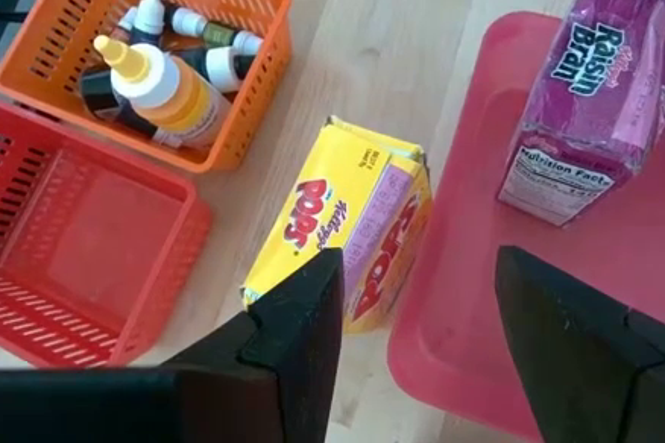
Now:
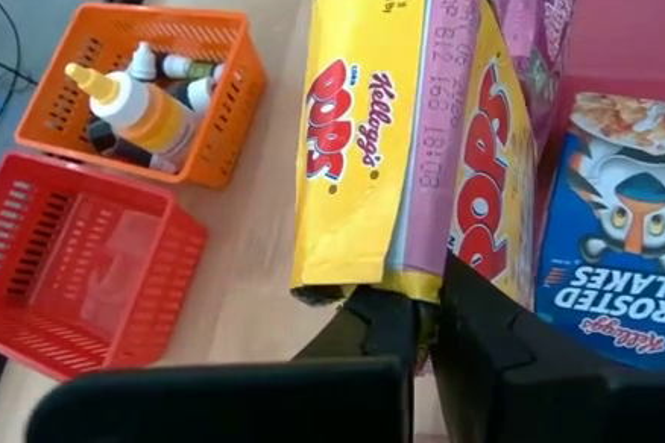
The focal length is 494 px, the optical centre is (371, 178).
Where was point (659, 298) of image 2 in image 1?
out of view
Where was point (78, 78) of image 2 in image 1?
[108, 53]
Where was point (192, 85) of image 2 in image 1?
[210, 53]
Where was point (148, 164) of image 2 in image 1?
[150, 136]
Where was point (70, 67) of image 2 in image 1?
[100, 40]
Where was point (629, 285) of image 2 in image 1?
hidden
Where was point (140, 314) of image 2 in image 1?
[146, 310]
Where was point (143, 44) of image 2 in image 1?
out of view
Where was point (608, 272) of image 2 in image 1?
hidden
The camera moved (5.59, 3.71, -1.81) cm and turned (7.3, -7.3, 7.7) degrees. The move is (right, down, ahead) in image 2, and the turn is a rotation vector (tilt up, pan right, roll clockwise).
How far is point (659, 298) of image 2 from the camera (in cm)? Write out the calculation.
In image 1: out of view, so can't triangulate
Estimated depth ≈ 20.1 cm
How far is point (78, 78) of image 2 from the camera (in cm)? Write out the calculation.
In image 1: (108, 53)
Lens distortion: small
With the camera's turn undone = (108, 53) rotated by (-7.3, 7.3, -7.7) degrees = (179, 153)
Parallax in x = 179 - 78 = 101 px
Pixels from centre = 179 - 371 = -192 px
Depth = (focal length · move right - pixels from centre · move ahead) / parallax = (494 · 5.59 - (-192) · (-1.81)) / 101 = (2761.46 - 347.52) / 101 = 2413.94 / 101 = 23.9 cm
